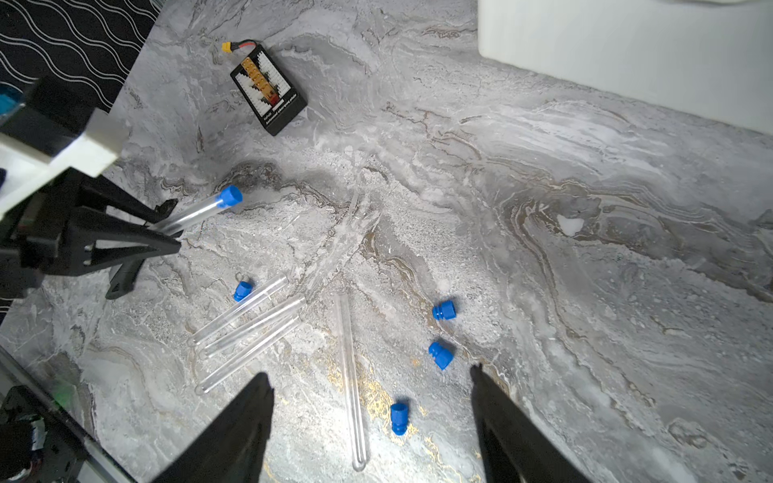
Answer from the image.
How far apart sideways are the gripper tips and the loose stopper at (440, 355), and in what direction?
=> Looks like 2.3 inches to the right.
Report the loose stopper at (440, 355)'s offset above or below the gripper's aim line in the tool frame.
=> You'd move 4.3 inches down.
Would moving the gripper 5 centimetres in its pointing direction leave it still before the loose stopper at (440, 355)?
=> yes
